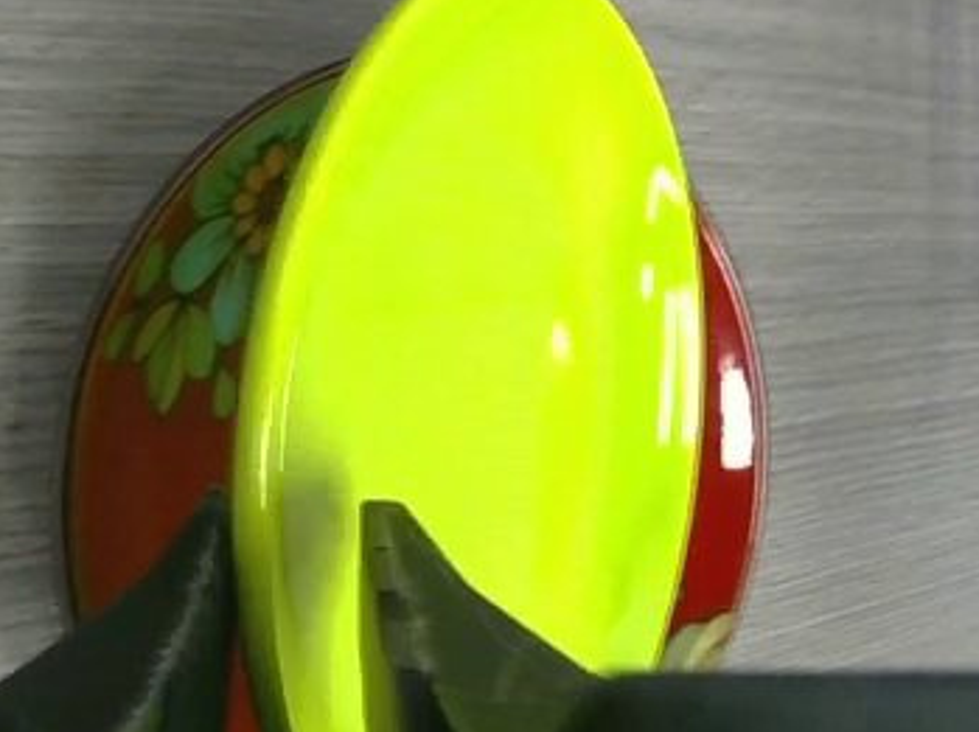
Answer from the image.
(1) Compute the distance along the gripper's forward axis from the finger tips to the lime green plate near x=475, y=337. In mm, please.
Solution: 39 mm
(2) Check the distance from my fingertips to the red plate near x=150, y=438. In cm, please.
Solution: 2.8 cm
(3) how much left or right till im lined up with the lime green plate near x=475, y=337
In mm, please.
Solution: right 27 mm
